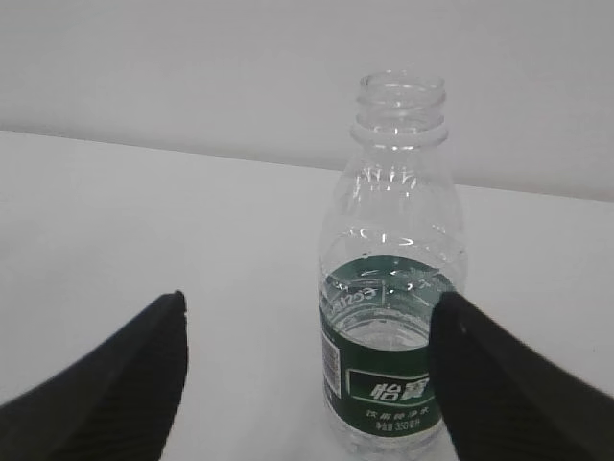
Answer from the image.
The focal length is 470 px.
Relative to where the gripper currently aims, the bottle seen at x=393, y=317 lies 0.035 m to the right and 0.039 m down.
